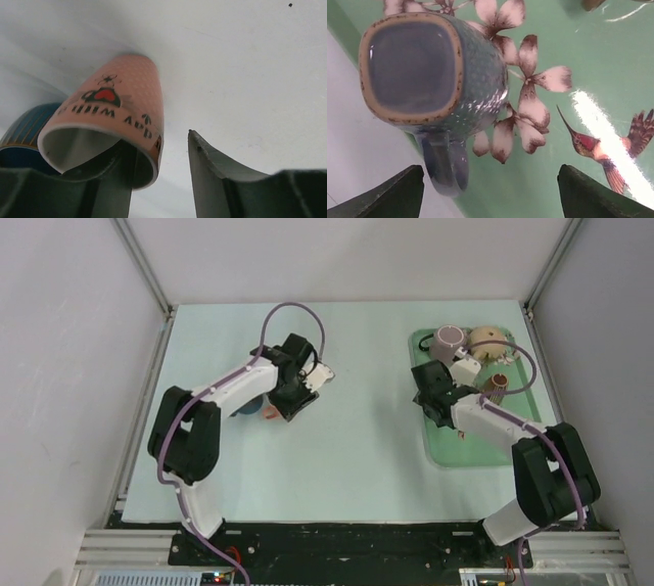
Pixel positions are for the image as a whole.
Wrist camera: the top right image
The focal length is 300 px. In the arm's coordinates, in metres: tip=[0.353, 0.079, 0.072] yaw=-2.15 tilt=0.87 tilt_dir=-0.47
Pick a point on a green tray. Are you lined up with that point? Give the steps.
Green tray: pixel (612, 91)
Going straight down, the gripper lands at: (502, 162)
Gap right in the image ≈ 0.071 m
Gap up in the image ≈ 0.045 m
Image right, in the arm's axes = (cos(yaw), sin(yaw)) = (cos(-2.15), sin(-2.15)) = (-0.547, -0.837)
Image up, in the arm's axes = (-sin(yaw), cos(yaw)) = (0.837, -0.547)
Move = gap right × image right + gap up × image up = 0.071 × (-0.547, -0.837) + 0.045 × (0.837, -0.547) = (-0.001, -0.084) m
Target = tip + move = (0.353, 0.079) + (-0.001, -0.084) = (0.352, -0.005) m
Distance to move = √((-0.001)² + (-0.084)²) = 0.084 m
Lined up (within 0.02 m)? 0.084 ≥ 0.02, so no
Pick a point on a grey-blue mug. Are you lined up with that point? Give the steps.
Grey-blue mug: pixel (432, 68)
Going straight down, the gripper lands at: (502, 162)
Gap right in the image ≈ -0.016 m
Gap up in the image ≈ 0.045 m
Image right, in the arm's axes = (cos(yaw), sin(yaw)) = (cos(-2.15), sin(-2.15)) = (-0.547, -0.837)
Image up, in the arm's axes = (-sin(yaw), cos(yaw)) = (0.837, -0.547)
Move = gap right × image right + gap up × image up = -0.016 × (-0.547, -0.837) + 0.045 × (0.837, -0.547) = (0.046, -0.011) m
Target = tip + move = (0.353, 0.079) + (0.046, -0.011) = (0.399, 0.068) m
Distance to move = √(0.046² + (-0.011)²) = 0.047 m
Lined up (within 0.02 m)? 0.047 ≥ 0.02, so no
